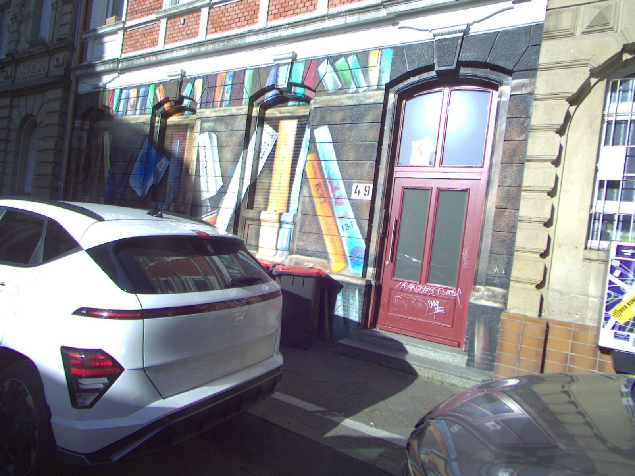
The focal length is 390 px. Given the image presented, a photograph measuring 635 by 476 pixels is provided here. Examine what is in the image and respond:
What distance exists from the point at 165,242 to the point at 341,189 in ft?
12.3

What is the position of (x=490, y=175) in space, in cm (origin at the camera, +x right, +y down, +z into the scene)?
(218, -75, 511)

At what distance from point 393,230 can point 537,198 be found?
6.03ft

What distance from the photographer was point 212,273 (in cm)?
250

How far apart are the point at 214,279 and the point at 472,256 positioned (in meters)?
3.88

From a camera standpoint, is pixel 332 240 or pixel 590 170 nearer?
pixel 590 170

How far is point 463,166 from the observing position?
17.9ft

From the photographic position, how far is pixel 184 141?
313 inches

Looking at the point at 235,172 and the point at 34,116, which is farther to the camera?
the point at 34,116

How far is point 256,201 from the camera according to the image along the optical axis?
695cm

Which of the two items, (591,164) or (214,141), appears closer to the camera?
(591,164)

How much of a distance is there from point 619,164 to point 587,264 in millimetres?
1098

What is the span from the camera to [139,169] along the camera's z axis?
26.7 ft

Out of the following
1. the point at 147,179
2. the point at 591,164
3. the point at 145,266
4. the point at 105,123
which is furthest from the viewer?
the point at 105,123

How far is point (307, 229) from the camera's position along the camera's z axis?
20.0 feet

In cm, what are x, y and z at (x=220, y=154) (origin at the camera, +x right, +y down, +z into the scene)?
(-179, -148, 713)

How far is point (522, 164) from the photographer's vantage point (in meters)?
4.80

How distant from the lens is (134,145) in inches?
327

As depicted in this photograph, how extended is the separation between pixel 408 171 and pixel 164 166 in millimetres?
5195

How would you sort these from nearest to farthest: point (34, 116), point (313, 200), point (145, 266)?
point (145, 266) → point (313, 200) → point (34, 116)

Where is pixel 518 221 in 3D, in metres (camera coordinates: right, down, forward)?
(2.38, -0.19, 4.80)

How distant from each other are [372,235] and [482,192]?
5.01 ft

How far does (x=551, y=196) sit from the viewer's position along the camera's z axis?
463 centimetres
